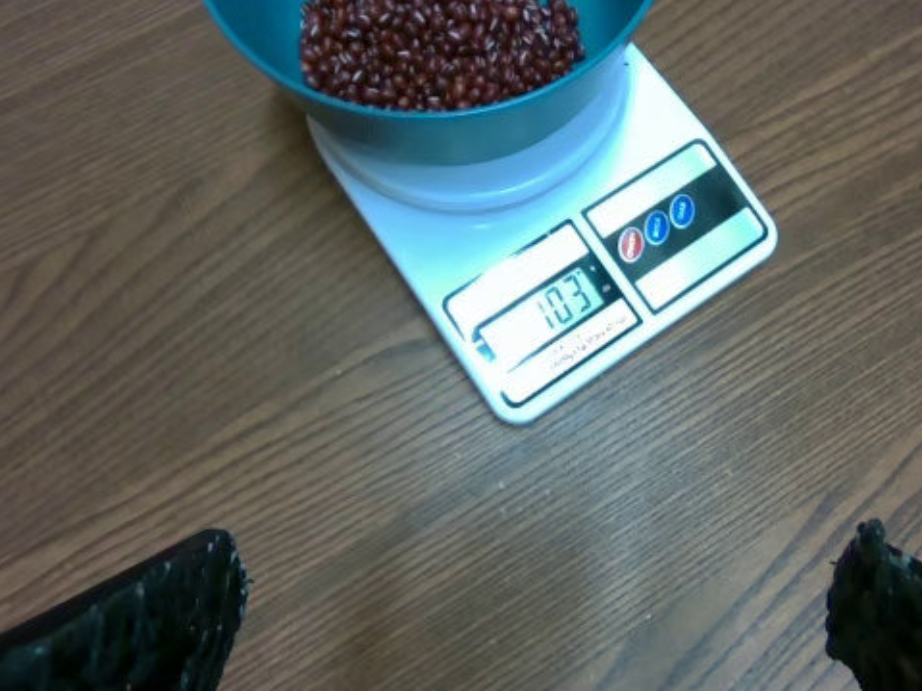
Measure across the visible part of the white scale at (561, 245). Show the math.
Actual span: about 15.1 cm
Opposite edges: (408, 280), (677, 94)
Span in the image = sqrt((677 - 408)^2 + (280 - 94)^2) = 327 px
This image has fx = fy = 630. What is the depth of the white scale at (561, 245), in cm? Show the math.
Distance from the camera = focal length * actual span / span in the image = 630 * 15.1 / 327 = 29.1 cm
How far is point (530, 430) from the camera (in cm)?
27.2
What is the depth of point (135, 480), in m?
0.263
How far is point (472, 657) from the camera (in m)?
0.249
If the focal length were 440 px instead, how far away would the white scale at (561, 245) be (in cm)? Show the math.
Distance from the camera = focal length * actual span / span in the image = 440 * 15.1 / 327 = 20.3 cm
